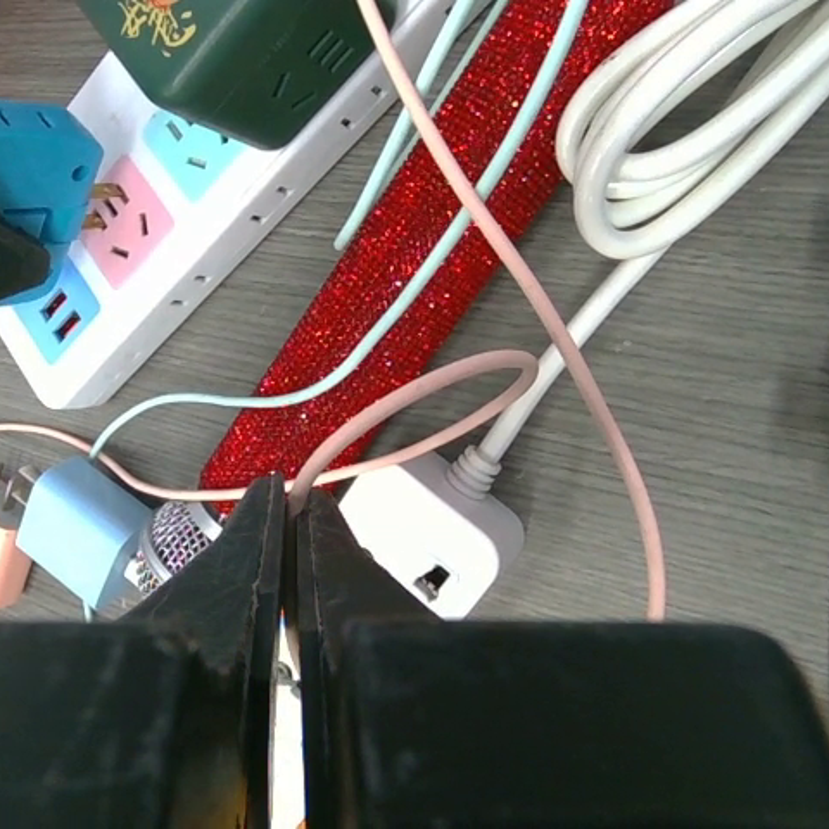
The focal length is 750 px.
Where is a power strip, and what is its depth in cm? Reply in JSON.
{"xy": [213, 190], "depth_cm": 23.8}
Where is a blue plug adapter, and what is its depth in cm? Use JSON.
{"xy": [9, 147], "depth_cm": 20.2}
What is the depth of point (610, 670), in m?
0.033
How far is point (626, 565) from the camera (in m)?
0.218
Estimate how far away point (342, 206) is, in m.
0.249
